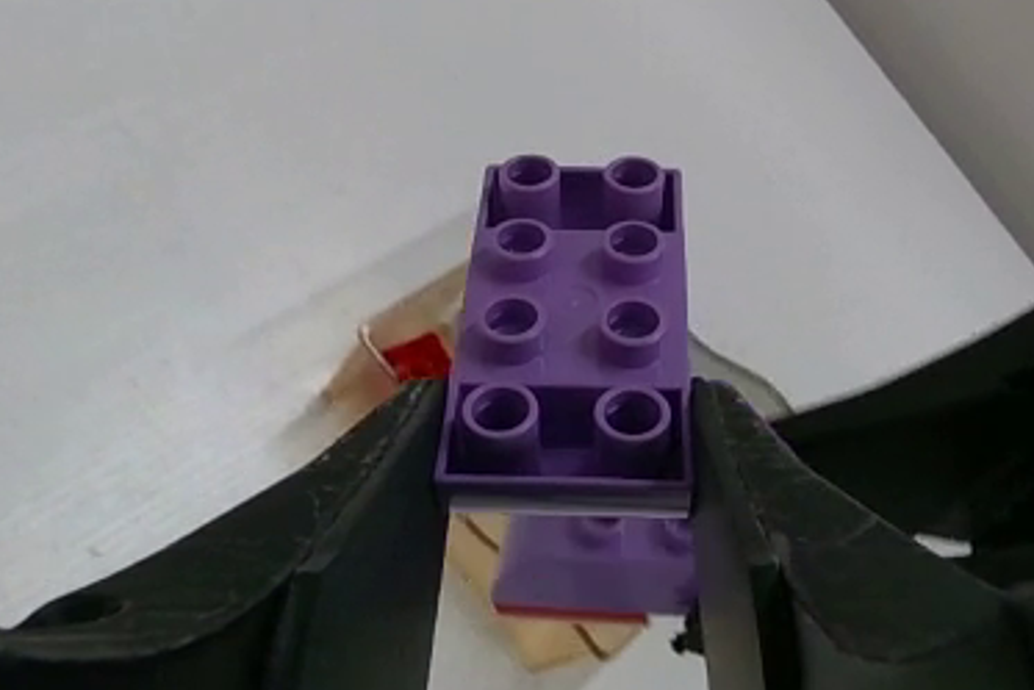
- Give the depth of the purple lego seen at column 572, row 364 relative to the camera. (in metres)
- I'd say 0.145 metres.
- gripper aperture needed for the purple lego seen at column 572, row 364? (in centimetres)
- 3.1 centimetres, roughly.
